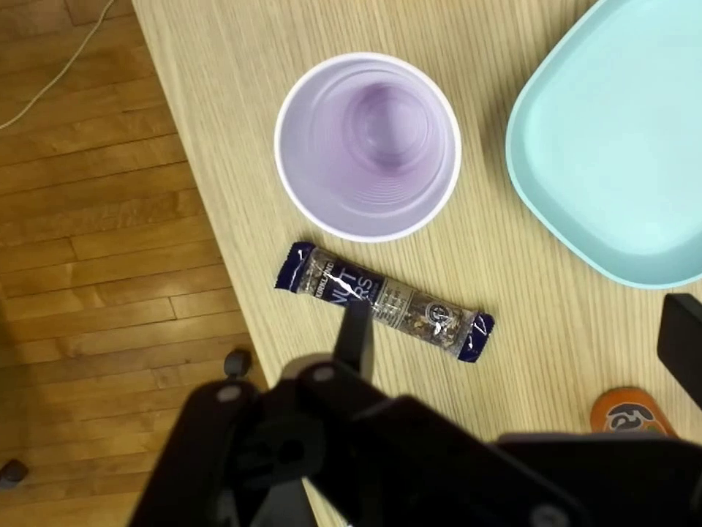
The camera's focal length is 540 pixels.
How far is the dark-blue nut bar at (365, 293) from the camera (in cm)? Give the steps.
Real span ~ 16.6 cm
Edges: (285, 261), (487, 342)
Span in the image = sqrt((487 - 285)**2 + (342 - 261)**2) = 218 px
Depth = focal length * real span / span in the image = 540 * 16.6 / 218 = 41.1 cm
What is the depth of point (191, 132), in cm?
38.9
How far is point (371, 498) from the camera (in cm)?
10.1
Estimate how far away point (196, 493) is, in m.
0.084
